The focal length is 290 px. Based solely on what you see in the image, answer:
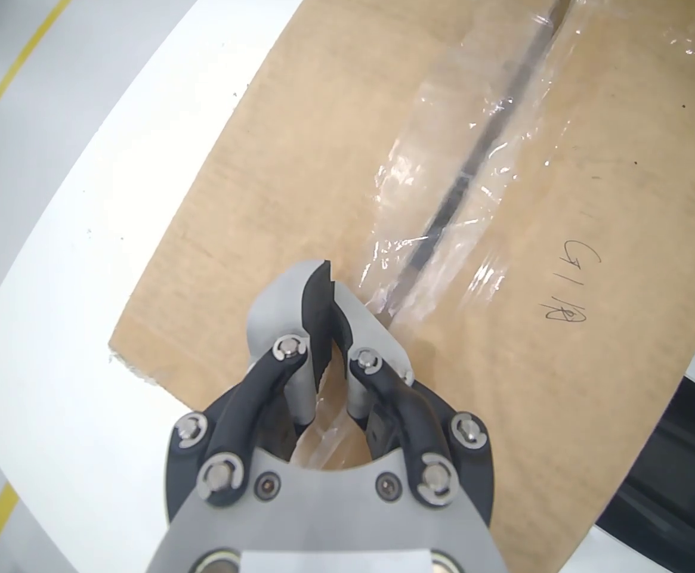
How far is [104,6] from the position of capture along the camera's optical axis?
0.44 m

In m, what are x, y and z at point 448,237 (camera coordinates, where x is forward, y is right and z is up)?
(0.129, 0.045, 0.022)

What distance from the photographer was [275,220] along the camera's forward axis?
0.14 meters

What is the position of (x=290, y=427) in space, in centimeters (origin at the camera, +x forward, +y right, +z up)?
(9.0, -1.8, -4.6)

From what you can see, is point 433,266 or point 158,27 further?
point 158,27

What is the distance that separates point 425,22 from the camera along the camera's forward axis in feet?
0.45

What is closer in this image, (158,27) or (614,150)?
(614,150)

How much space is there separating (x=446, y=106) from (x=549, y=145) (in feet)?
0.16

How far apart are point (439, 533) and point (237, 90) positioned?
0.42m

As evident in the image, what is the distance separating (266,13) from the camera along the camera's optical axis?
0.33 m

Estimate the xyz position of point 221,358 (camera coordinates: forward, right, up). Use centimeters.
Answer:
(13.5, -6.2, -3.5)

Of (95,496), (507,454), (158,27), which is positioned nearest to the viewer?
(507,454)

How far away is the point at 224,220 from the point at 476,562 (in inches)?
5.98

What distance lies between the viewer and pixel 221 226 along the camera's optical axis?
14.1 centimetres

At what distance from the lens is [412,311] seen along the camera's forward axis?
128mm

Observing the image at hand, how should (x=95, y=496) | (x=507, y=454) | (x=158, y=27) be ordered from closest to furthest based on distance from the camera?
(x=507, y=454) → (x=95, y=496) → (x=158, y=27)

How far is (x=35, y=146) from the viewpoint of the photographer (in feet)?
1.39

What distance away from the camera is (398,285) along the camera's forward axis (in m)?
0.13

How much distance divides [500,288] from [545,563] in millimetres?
119

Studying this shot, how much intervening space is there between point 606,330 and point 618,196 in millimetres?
58

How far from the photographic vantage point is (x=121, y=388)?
31.7 centimetres

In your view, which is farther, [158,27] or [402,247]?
[158,27]
